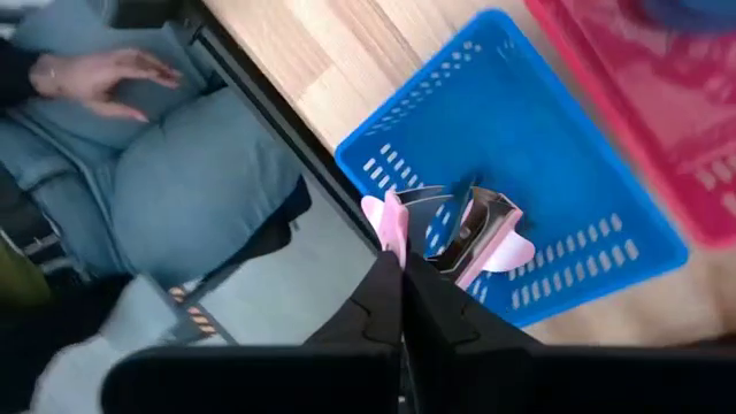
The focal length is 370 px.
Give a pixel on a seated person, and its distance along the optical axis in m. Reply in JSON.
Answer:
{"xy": [173, 197], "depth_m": 0.570}

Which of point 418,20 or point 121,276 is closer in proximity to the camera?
point 418,20

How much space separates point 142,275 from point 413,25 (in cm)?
57.9

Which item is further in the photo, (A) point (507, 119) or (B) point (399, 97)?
(A) point (507, 119)

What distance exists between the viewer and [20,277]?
50.6 cm

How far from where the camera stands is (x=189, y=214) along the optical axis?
0.586 meters

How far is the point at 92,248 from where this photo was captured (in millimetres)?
568

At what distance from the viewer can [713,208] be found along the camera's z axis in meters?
0.182

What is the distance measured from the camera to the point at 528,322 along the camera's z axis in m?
0.226

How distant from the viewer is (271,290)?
167.2 cm

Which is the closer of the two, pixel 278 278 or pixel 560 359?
pixel 560 359

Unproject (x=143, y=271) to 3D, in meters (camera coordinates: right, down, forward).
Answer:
(-0.378, 0.108, 0.626)

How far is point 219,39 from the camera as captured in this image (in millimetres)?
271

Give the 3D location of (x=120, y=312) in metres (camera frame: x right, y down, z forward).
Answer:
(-0.405, 0.171, 0.607)

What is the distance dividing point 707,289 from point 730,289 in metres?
0.011

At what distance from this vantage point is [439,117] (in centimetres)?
24.4

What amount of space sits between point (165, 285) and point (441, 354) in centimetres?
71.6

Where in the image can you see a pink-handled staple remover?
(461, 230)

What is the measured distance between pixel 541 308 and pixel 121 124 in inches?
23.59
